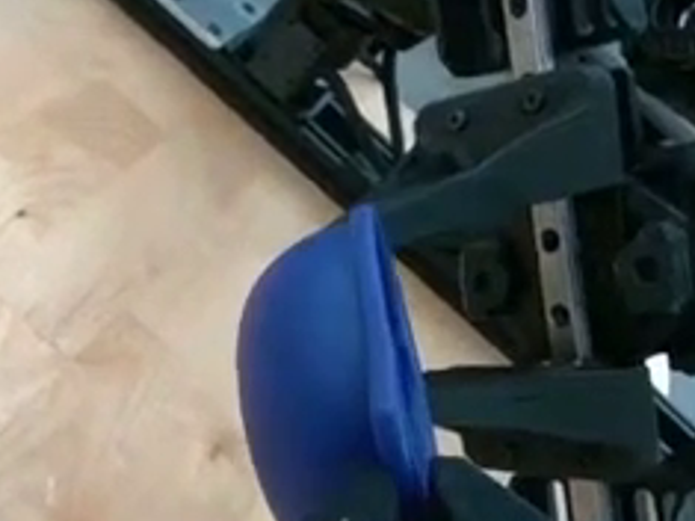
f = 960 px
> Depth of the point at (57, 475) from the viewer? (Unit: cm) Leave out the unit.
33.8
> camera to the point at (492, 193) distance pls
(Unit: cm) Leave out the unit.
22.5
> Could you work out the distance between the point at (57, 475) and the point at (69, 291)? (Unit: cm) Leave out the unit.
9.1
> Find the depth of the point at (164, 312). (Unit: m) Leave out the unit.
0.430
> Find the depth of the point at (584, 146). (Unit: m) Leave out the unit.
0.229
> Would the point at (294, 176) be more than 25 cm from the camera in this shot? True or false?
True.
